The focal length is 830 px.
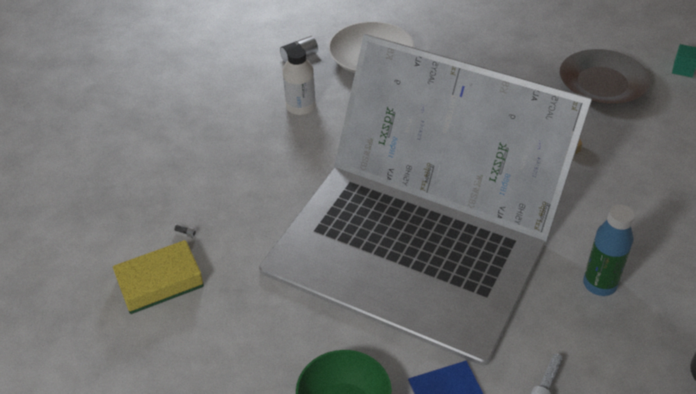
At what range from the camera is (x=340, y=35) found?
149.4 cm

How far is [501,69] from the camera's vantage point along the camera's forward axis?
4.777 feet

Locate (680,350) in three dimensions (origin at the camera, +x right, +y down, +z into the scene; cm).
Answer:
(41.9, 19.3, 104.6)

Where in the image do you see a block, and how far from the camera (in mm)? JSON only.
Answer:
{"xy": [684, 61], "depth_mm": 1410}

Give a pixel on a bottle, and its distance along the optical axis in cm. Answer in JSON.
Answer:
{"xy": [610, 252], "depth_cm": 104.6}

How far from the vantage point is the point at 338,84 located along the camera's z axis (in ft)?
4.712

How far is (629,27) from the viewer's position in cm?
153.5

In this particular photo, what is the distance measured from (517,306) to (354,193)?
11.64 inches

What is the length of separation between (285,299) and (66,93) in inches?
23.79

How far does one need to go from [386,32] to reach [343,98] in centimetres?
18.0

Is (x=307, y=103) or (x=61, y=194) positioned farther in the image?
(x=307, y=103)

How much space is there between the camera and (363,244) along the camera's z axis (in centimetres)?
116.6

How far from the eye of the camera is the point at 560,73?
4.645ft

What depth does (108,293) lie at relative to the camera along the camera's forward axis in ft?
3.709

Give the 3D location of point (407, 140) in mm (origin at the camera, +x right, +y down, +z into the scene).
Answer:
(87, -82, 1217)

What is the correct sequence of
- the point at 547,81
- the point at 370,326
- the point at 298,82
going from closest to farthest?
the point at 370,326
the point at 298,82
the point at 547,81

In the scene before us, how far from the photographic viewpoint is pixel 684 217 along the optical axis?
120.3cm

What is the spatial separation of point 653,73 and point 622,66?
0.181 feet

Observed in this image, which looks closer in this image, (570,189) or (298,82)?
(570,189)
